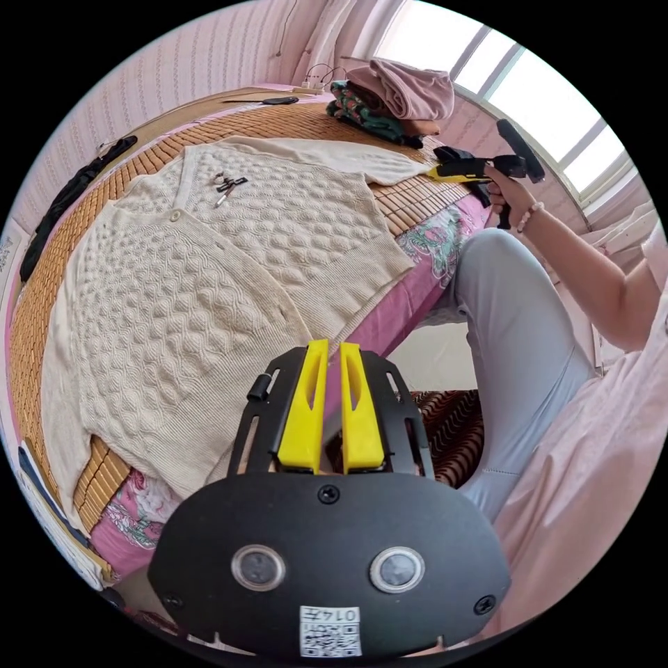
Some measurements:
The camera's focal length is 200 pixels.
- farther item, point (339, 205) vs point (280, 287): Point (339, 205)
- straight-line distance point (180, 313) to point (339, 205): 0.279 m
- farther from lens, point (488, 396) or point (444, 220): Point (444, 220)
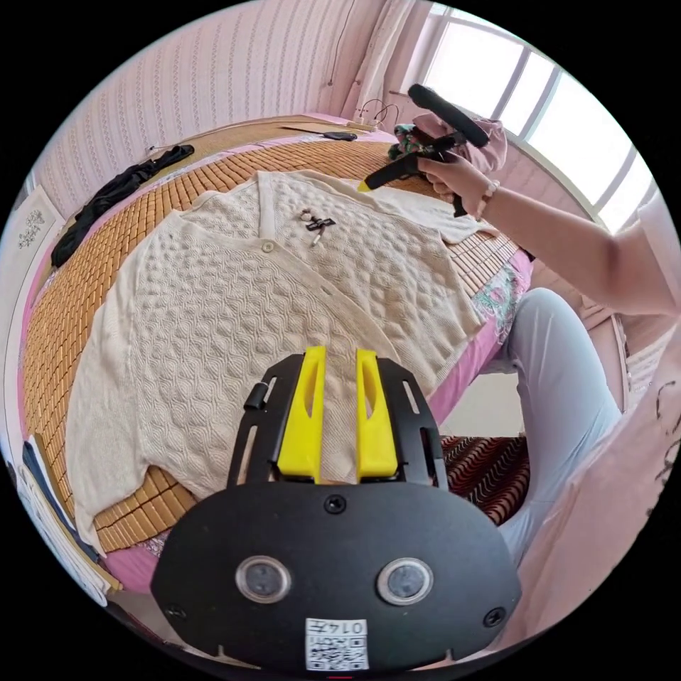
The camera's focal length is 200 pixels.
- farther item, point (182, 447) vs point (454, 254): Point (454, 254)
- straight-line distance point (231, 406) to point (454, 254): 0.486 m
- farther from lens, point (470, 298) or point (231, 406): Point (470, 298)
